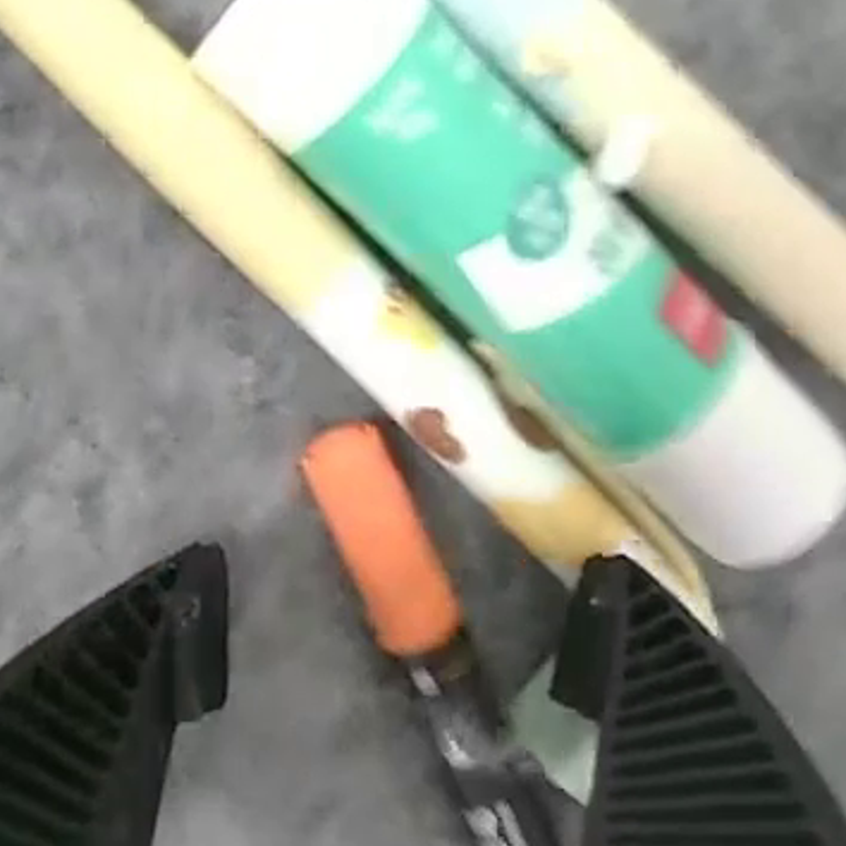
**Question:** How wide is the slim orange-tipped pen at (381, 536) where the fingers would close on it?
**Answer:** Something like 1.0 cm.

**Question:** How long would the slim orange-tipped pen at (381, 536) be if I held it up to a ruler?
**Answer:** Best guess, 2.9 cm.

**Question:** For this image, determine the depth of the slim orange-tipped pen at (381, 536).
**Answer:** Estimated at 12.2 cm.

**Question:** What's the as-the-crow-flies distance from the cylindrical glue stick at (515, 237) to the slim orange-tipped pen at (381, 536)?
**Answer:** About 3.7 cm.

